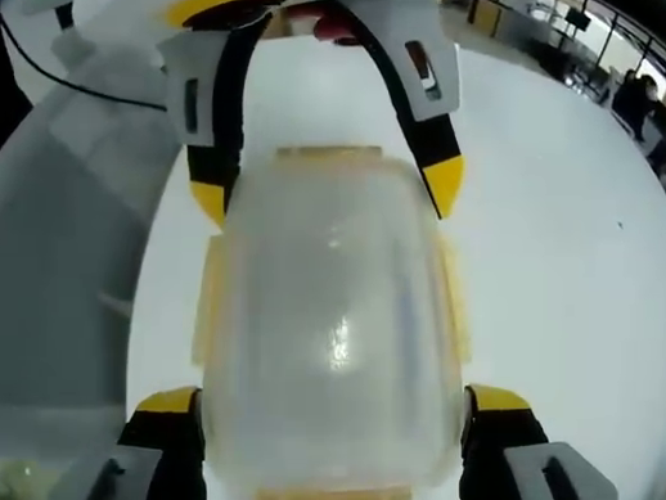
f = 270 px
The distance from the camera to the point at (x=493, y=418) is 6.7 cm.
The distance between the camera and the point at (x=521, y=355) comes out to 16.2 cm.
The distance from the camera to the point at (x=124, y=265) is 20.1 cm.
